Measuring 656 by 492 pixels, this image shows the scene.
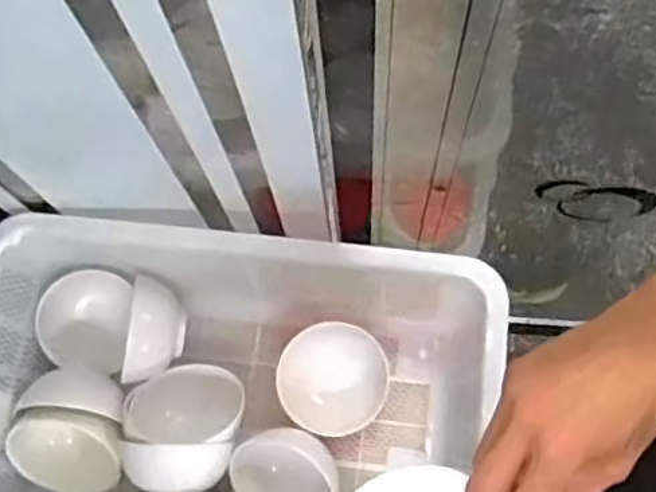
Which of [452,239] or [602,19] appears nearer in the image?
[452,239]

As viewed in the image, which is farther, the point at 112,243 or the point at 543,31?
the point at 543,31

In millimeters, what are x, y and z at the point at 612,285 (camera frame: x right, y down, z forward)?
(604, 84, 1577)

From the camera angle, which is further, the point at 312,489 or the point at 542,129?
the point at 542,129

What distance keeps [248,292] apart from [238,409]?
0.434 ft

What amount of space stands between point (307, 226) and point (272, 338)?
0.157 metres

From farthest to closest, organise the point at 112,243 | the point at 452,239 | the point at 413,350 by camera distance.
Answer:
the point at 452,239 > the point at 413,350 > the point at 112,243

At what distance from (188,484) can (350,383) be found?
0.202m

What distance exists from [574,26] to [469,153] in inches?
43.82

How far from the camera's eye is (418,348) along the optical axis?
34.23 inches

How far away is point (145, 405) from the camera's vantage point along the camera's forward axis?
2.706 feet

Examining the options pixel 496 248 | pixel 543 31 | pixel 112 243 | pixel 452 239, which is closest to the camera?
pixel 112 243

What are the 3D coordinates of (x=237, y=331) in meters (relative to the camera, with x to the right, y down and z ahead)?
(-0.109, 0.103, 0.904)

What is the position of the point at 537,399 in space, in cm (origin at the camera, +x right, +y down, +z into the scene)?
(11.3, 8.3, 40.2)

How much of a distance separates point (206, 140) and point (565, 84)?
1.301m

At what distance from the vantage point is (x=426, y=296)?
0.858 meters

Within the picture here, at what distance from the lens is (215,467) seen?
77.6 centimetres

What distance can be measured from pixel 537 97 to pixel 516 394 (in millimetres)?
1425

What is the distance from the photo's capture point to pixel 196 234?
2.527 feet

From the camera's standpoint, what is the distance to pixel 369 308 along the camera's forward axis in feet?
2.886

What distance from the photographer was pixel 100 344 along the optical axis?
3.070 feet

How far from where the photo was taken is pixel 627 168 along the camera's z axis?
1700mm

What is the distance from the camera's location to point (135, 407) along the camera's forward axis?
825 millimetres
